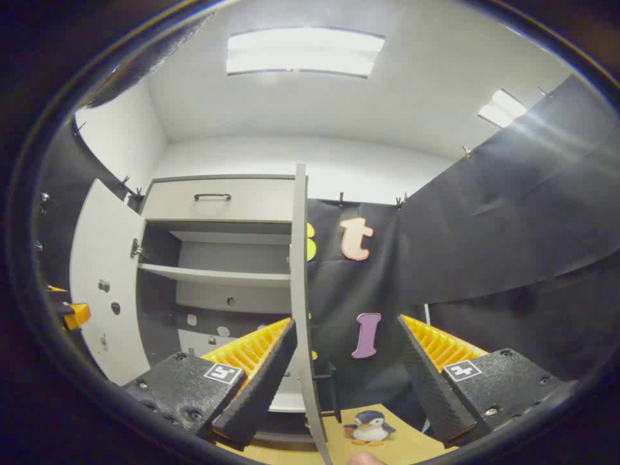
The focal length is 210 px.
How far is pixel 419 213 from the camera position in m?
0.998

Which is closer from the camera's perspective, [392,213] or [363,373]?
[363,373]

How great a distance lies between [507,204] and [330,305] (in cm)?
93.1

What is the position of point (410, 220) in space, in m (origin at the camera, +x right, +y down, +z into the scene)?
(0.572, -0.081, 1.070)

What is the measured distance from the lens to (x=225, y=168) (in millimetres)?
1944

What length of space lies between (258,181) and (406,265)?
90.3 centimetres

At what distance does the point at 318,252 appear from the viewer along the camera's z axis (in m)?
1.045

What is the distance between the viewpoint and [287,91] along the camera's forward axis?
157.9 cm

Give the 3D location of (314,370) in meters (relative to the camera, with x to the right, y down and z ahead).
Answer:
(-0.006, 0.767, 0.798)

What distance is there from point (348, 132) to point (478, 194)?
1968mm

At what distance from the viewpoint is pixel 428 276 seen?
2.806 ft

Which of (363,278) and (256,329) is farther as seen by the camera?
(363,278)

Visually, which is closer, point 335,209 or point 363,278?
point 363,278

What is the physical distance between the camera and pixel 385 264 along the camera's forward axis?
1040 mm

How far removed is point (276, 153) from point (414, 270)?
6.234 ft

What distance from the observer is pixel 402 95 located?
1.516 m

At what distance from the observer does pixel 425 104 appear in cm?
156.5

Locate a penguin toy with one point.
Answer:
[370,427]
